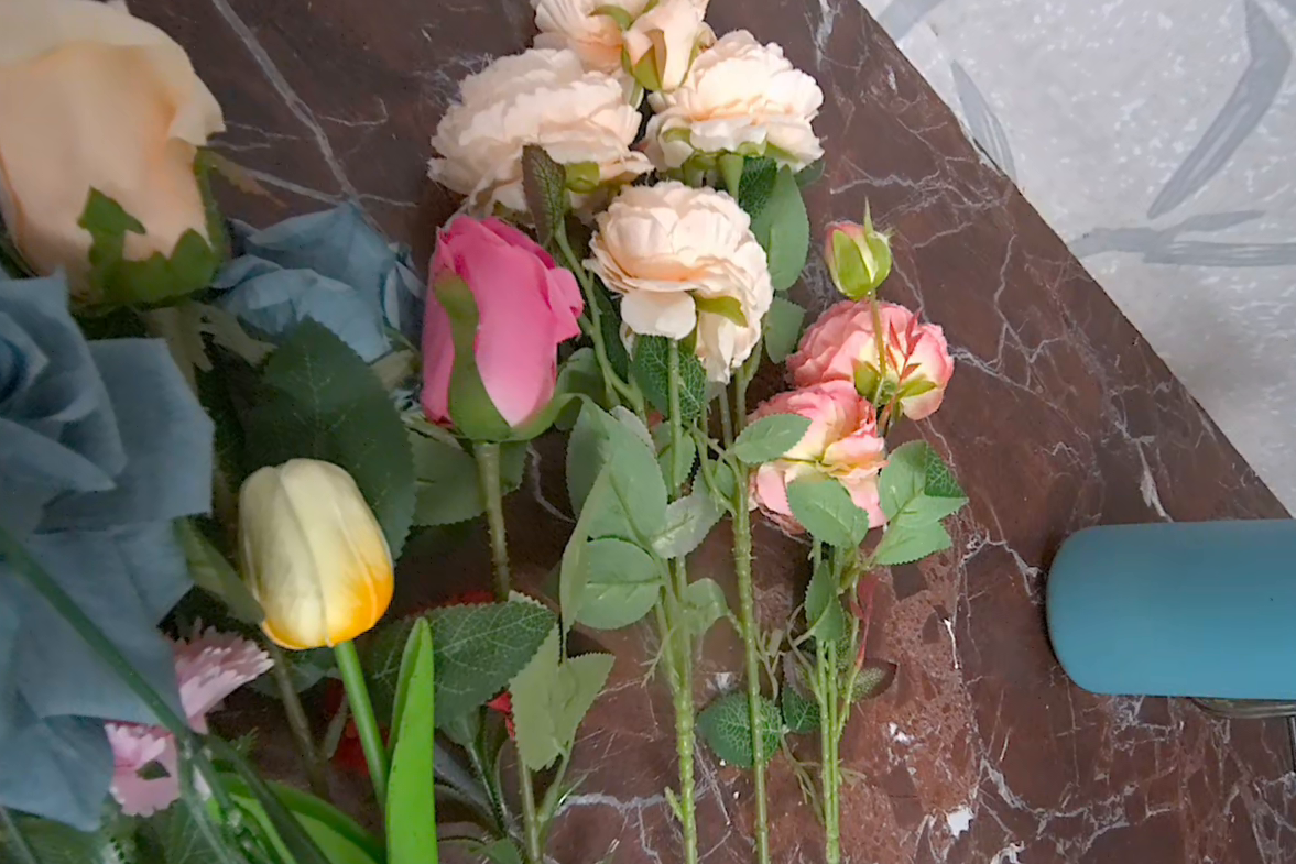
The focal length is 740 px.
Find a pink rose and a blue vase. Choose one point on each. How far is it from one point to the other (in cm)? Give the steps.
Pink rose: pixel (525, 294), depth ≈ 20.7 cm
Blue vase: pixel (1238, 610), depth ≈ 37.5 cm
Difference across the image ≈ 33.2 cm
Depth difference = 37.5 − 20.7 = 16.8 cm
Distance = √(difference across the image² + depth difference²) = √(33.2² + 16.8²) = 37.2 cm
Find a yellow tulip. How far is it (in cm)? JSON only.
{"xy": [320, 578], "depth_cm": 17.7}
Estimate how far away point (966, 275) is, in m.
0.455
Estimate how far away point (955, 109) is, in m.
0.468
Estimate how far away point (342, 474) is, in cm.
18.9
